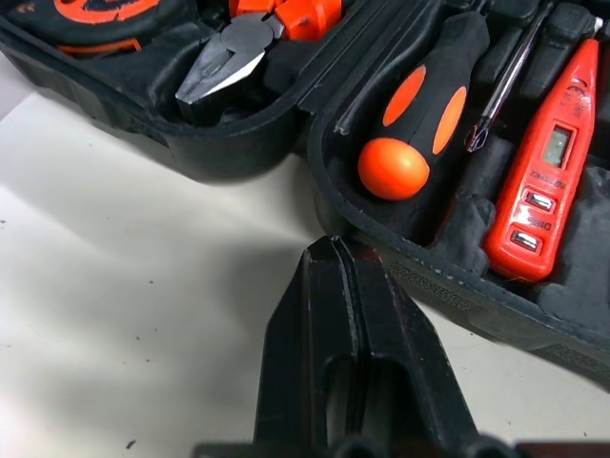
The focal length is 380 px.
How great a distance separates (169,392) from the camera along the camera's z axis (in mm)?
95

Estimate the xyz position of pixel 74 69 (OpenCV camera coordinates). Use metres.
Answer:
(-0.068, -0.048, 0.111)

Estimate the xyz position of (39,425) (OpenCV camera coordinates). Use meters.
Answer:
(-0.065, 0.048, 0.091)

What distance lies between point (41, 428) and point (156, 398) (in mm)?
28

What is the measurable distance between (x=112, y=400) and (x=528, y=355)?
0.372 feet

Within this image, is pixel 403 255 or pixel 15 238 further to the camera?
pixel 15 238

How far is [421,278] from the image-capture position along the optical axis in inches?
3.81

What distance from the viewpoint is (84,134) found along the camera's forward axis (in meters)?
0.13

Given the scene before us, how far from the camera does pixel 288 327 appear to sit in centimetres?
6.5

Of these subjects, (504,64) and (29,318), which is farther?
(504,64)

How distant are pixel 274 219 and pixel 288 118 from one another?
0.03 m

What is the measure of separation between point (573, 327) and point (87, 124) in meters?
0.16

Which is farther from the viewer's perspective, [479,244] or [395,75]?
[395,75]

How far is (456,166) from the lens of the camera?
0.398 feet

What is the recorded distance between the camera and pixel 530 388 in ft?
0.33

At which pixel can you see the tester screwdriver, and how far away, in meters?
(545, 172), 0.105 meters

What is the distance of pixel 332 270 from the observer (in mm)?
75

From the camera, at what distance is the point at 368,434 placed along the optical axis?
63 mm
